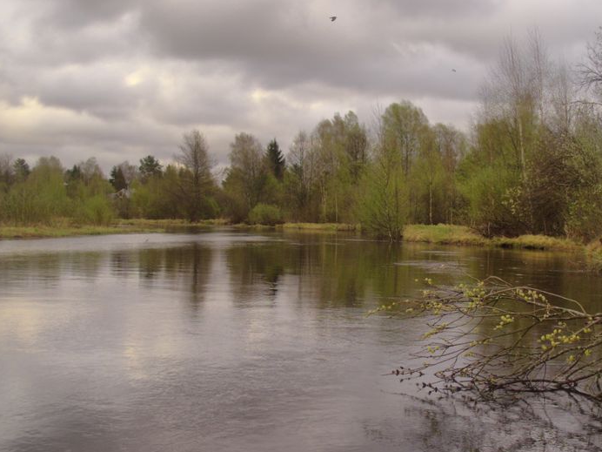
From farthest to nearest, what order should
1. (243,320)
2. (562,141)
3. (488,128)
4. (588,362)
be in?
(488,128)
(562,141)
(243,320)
(588,362)

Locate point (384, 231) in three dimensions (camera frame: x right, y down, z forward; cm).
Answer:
(602, 39, 4771)

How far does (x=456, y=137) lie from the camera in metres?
71.6

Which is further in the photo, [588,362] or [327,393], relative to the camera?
[588,362]

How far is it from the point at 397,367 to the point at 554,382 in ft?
6.81

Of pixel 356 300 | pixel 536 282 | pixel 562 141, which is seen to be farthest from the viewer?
pixel 562 141

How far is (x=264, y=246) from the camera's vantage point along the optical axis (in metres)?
37.2

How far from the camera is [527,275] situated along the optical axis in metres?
20.3

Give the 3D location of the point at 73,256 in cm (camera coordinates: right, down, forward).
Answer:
(-974, 131, 2859)

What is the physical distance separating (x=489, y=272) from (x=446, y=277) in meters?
2.96

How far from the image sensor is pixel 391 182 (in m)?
46.6

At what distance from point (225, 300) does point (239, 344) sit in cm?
503

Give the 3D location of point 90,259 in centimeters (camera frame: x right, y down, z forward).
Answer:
(-862, 136, 2726)

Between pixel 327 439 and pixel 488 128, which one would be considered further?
pixel 488 128

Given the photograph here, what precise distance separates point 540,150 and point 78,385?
3102cm

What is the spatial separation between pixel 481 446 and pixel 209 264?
780 inches

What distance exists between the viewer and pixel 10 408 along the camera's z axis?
693cm

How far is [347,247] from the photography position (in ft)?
121

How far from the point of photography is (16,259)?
26086 millimetres

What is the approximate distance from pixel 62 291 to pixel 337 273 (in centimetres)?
913

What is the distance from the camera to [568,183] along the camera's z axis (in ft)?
109

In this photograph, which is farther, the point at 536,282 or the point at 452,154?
the point at 452,154

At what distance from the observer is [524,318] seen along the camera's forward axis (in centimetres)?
1296
